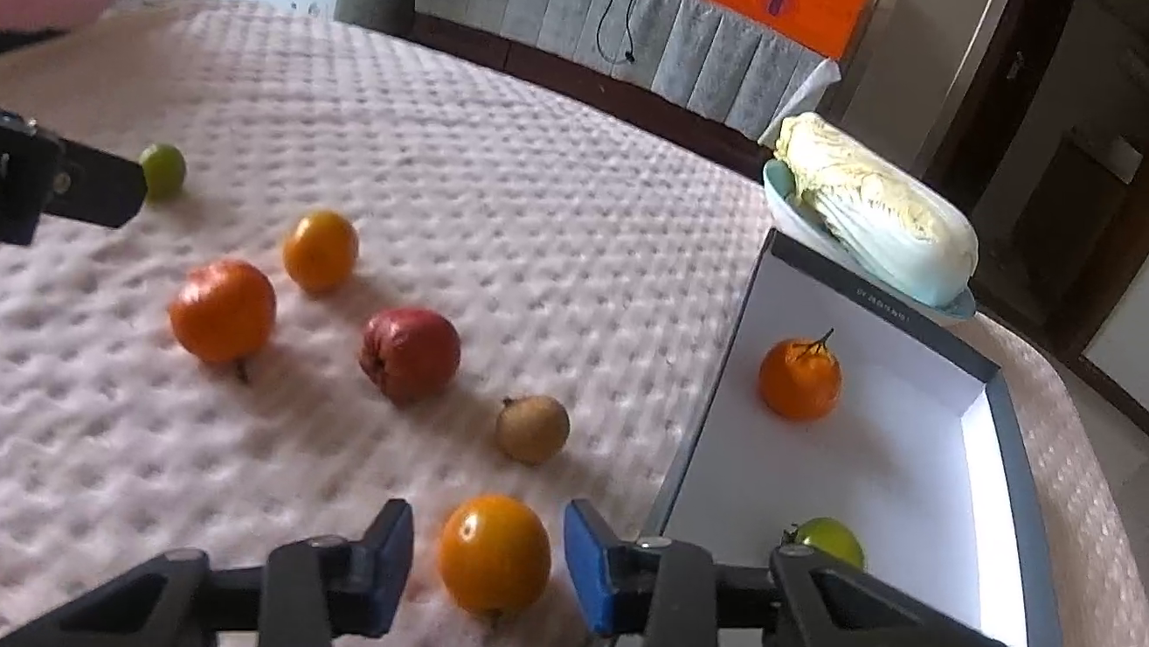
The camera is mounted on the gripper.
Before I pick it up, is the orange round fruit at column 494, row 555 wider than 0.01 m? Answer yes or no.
Yes.

